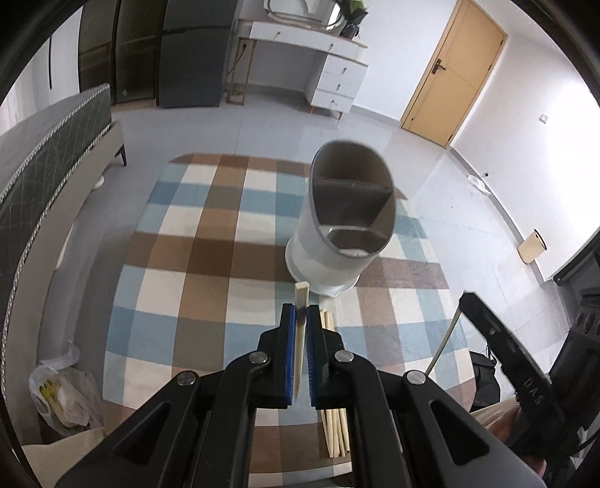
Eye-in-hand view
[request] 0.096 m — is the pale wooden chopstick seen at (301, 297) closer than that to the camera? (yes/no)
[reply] no
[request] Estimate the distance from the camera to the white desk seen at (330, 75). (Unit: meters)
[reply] 1.324 m
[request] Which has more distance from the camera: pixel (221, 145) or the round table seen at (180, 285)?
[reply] pixel (221, 145)
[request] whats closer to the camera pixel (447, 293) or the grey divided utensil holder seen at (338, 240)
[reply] the grey divided utensil holder seen at (338, 240)
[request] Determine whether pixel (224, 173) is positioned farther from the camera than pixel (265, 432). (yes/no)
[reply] yes
